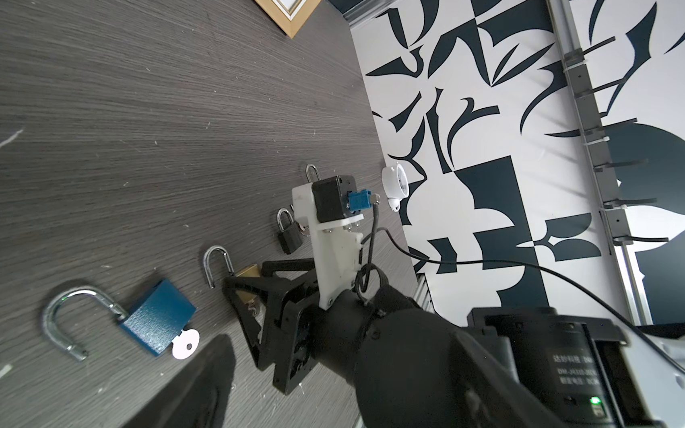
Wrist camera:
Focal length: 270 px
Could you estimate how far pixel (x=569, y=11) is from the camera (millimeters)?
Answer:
549
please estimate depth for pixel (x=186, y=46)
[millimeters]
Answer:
264
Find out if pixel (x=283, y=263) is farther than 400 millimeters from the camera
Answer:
No
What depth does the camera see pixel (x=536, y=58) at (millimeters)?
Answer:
604
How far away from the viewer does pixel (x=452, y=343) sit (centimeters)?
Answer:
8.7
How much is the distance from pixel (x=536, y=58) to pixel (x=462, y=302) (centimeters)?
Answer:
60.8
